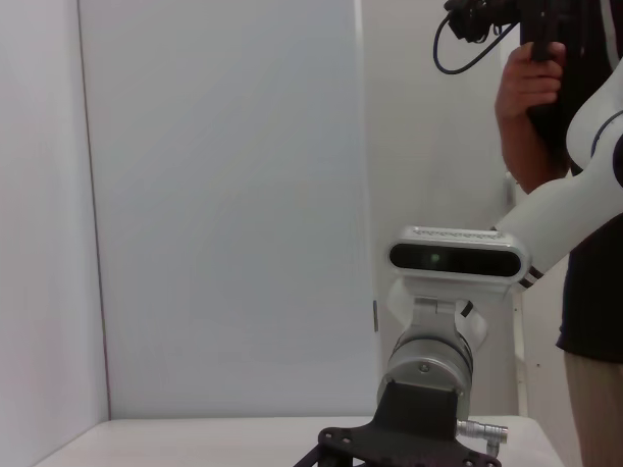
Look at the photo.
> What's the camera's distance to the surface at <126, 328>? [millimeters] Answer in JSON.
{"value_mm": 865}
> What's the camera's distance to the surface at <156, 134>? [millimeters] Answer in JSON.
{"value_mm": 841}
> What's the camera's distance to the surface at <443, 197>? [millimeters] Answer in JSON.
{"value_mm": 1607}
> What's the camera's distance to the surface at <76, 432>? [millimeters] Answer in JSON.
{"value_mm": 792}
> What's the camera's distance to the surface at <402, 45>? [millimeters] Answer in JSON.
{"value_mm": 1600}
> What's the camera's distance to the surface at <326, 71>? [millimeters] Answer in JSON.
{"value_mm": 804}
